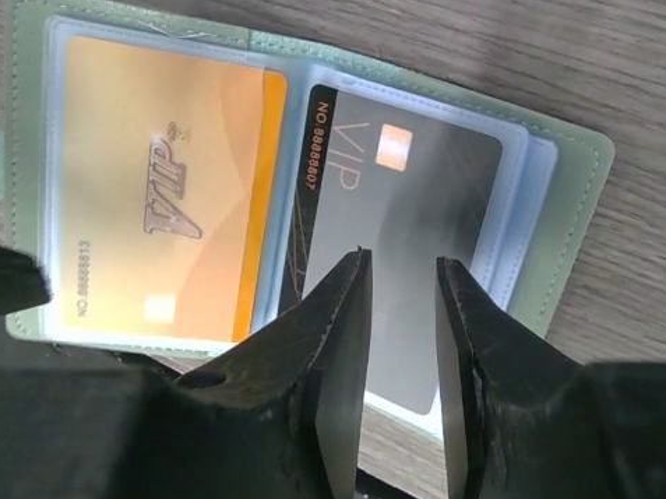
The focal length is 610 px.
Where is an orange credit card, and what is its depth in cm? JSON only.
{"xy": [169, 115], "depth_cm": 15.7}
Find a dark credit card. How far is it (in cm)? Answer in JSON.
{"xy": [395, 179], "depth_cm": 16.0}
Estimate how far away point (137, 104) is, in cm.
15.5
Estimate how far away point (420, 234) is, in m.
0.16
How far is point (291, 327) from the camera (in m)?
0.10
